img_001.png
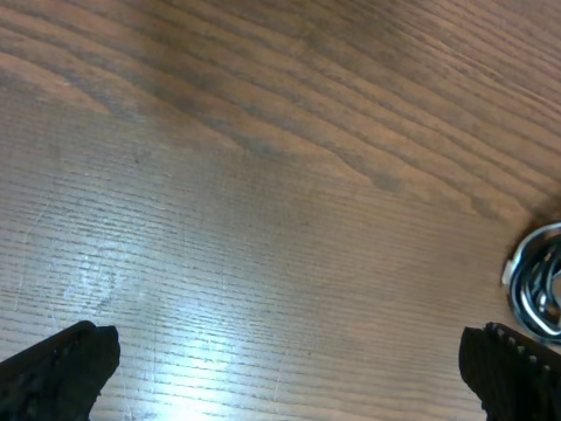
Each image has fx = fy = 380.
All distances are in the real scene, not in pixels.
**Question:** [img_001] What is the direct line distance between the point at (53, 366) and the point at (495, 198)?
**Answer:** About 28.6 centimeters.

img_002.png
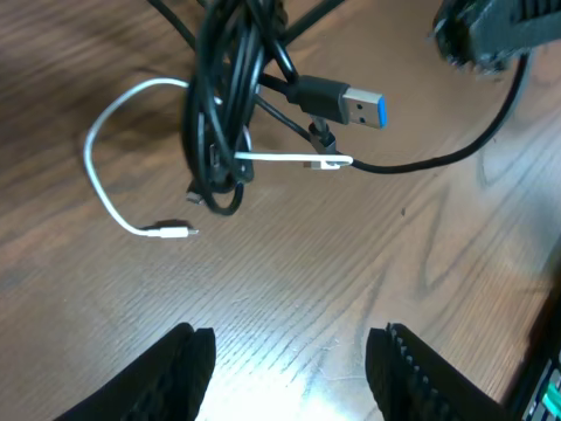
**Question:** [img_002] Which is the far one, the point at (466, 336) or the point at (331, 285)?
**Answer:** The point at (466, 336) is the farther one.

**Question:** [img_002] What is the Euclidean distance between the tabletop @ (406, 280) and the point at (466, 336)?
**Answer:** 9.4 centimeters or so.

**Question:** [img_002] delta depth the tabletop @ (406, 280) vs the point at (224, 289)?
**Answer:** 6.9 centimeters farther.

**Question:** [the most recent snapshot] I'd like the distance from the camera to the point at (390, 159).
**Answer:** Around 34.3 centimeters.

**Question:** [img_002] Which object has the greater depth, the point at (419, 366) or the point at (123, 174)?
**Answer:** The point at (123, 174) lies farther out.

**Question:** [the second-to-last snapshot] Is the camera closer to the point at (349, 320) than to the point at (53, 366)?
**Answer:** No.

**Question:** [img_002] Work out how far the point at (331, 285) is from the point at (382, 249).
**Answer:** Looks like 6.1 centimeters.

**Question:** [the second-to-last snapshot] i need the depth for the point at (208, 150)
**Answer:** About 21.9 centimeters from the camera.

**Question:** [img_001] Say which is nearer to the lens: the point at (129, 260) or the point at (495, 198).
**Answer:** The point at (129, 260), I think.

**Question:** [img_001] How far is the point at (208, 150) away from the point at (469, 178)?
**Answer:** Approximately 18.0 centimeters.

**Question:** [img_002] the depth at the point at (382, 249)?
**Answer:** It's roughly 32.9 centimeters from the lens.

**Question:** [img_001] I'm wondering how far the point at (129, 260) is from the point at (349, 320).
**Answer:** About 15.2 centimeters.

